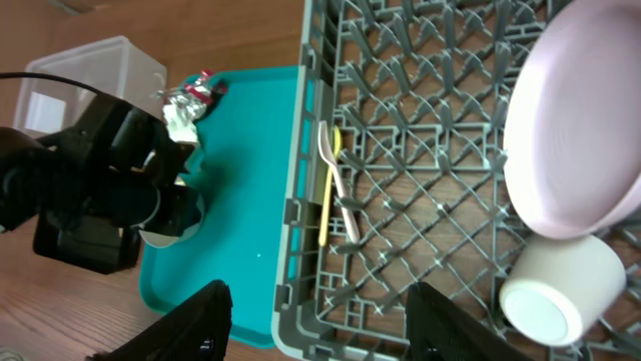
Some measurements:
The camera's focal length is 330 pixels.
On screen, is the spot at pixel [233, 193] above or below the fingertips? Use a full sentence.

In the image, the spot at pixel [233, 193] is above the fingertips.

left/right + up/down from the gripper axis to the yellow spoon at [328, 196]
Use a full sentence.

To center the yellow spoon at [328, 196] on the tool axis, the gripper moves 0.011 m right and 0.124 m down.

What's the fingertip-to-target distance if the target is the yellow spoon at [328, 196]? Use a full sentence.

Distance from the claw tips to the yellow spoon at [328, 196] is estimated at 0.328 m.

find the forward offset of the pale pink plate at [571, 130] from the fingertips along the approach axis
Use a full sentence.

Looking down the gripper's axis, the fingertips are behind the pale pink plate at [571, 130] by 0.214 m.

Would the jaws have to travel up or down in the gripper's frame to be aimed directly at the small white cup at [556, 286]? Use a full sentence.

In the gripper frame, the vertical direction toward the small white cup at [556, 286] is down.

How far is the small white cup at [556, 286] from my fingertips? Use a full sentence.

From the fingertips, the distance to the small white cup at [556, 286] comes to 0.236 m.

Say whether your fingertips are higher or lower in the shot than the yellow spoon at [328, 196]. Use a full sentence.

The fingertips are lower in the shot.

